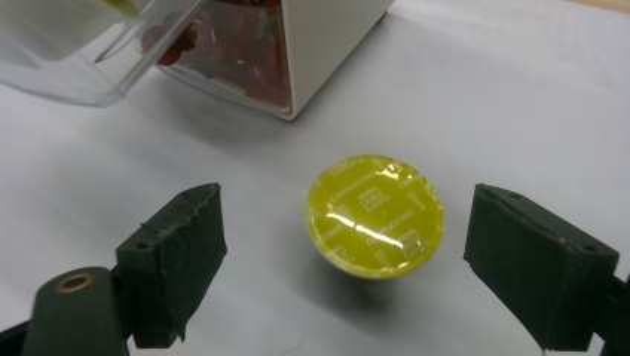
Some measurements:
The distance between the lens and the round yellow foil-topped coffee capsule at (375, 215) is 12.1 cm.
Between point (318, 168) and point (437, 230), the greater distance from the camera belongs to point (318, 168).
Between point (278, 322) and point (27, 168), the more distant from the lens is point (27, 168).
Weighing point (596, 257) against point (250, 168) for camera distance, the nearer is point (596, 257).
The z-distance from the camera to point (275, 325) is 13.9 cm.
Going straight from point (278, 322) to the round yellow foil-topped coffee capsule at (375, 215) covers 6.4 cm.
